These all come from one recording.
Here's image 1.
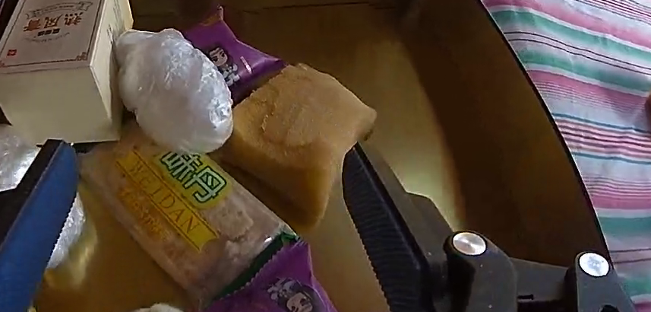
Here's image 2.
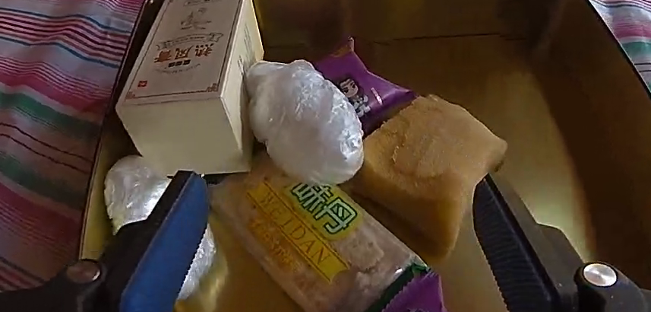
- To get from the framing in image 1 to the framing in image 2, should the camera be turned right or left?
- left
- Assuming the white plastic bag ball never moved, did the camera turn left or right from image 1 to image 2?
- left
